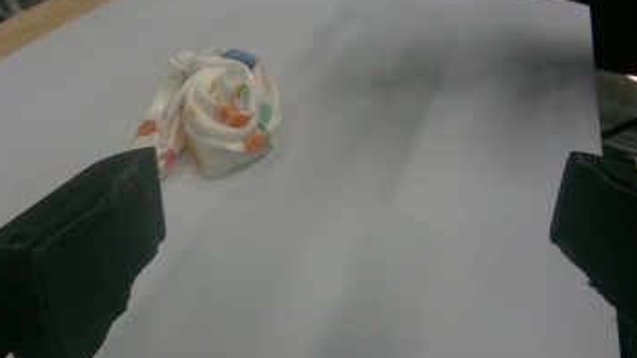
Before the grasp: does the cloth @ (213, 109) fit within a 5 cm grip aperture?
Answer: no
